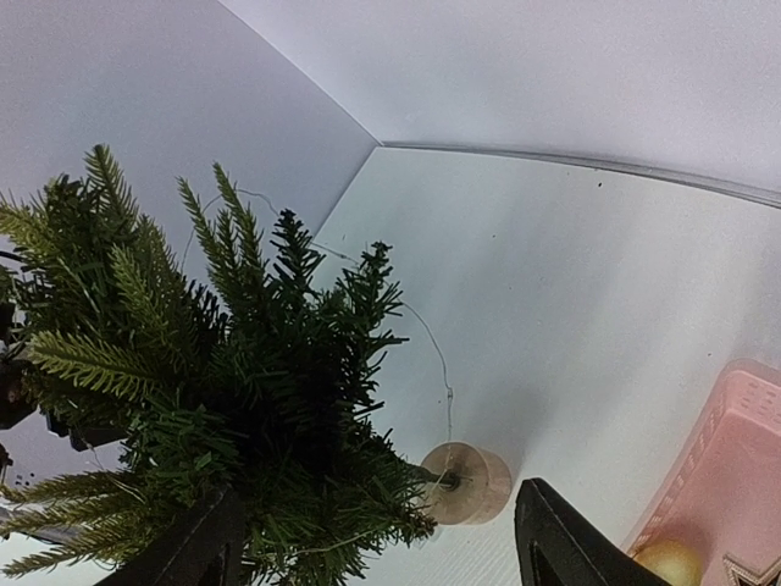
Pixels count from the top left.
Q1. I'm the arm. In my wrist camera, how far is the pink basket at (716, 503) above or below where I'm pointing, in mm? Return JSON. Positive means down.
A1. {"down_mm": 148}

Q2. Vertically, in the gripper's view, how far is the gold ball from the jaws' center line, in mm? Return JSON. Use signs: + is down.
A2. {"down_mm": 159}

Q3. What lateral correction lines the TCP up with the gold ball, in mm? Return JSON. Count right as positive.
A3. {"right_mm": 195}

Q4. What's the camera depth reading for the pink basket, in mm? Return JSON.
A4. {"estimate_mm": 216}

